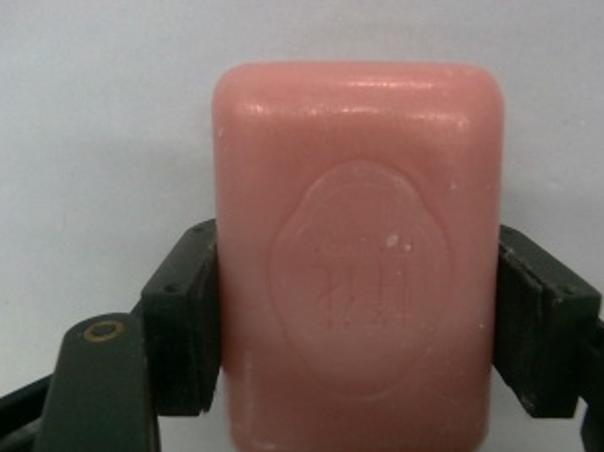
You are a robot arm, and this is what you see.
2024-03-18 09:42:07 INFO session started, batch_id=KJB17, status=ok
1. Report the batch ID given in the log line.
KJB17
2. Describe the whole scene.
A pink, rounded rectangular bar with a faint embossed design inside an oval-like outline is held between two dark gripper fingers. The background is a plain, pale grey-white surface.
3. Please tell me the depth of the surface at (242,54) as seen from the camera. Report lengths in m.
0.099 metres
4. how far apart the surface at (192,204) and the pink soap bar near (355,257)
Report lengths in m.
0.050 metres
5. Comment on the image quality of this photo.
Slightly soft and grainy
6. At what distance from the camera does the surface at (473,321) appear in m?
0.072 metres
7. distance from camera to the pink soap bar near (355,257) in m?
0.070 metres
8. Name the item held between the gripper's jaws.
A pink bar of soap
